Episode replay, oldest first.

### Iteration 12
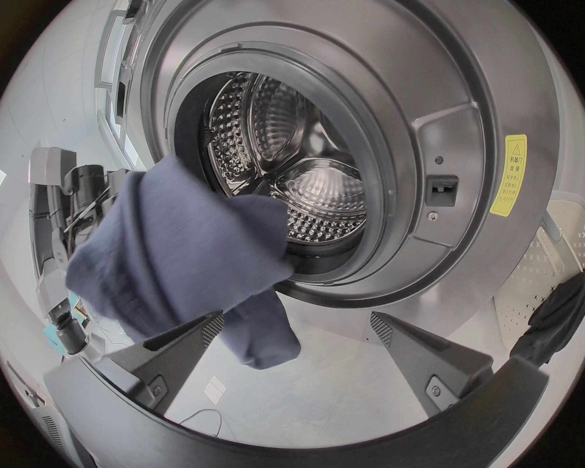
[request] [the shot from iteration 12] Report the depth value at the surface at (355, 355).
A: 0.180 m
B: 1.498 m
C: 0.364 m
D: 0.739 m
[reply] C
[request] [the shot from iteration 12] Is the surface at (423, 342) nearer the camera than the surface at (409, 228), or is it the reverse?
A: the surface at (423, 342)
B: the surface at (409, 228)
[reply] A

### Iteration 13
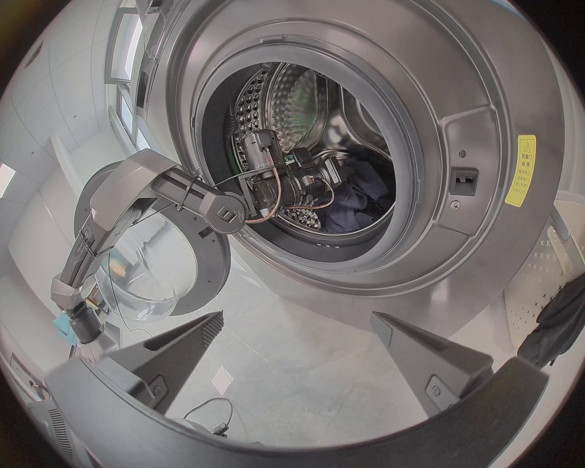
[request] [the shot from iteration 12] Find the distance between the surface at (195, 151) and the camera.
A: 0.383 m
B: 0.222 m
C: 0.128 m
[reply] B
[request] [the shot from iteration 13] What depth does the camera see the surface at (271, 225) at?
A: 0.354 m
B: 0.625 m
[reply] A

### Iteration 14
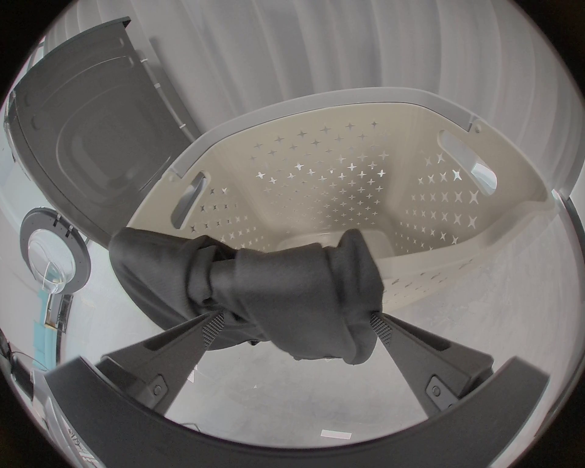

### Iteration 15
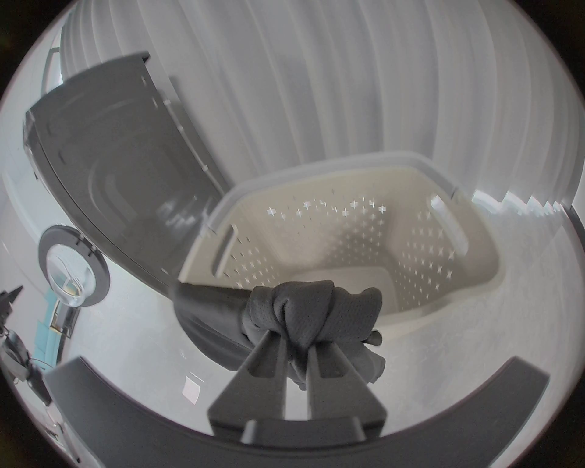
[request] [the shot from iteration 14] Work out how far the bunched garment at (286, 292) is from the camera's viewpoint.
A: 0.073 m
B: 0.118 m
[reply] A
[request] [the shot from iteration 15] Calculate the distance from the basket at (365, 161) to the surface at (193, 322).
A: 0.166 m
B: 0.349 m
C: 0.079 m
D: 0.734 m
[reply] B
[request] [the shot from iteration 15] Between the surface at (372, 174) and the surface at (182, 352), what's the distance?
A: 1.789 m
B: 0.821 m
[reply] B
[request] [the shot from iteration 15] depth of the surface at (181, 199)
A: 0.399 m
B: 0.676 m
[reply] A
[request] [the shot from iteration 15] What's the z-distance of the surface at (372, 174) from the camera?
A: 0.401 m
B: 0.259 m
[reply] B
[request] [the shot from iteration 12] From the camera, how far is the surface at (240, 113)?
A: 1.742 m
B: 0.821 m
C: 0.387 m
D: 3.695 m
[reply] C
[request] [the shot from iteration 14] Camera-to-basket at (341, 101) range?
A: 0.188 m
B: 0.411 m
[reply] A
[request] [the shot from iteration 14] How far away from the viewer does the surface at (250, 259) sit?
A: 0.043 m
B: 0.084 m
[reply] B
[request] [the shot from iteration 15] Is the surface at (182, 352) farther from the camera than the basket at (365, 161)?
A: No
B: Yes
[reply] B
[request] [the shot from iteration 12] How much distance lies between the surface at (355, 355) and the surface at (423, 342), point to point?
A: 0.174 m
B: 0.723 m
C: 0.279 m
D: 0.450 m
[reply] D
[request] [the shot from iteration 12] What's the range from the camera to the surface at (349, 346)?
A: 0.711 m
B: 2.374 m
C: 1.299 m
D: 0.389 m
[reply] D
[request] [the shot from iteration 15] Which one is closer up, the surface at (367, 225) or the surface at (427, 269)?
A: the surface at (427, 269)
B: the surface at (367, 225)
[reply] A
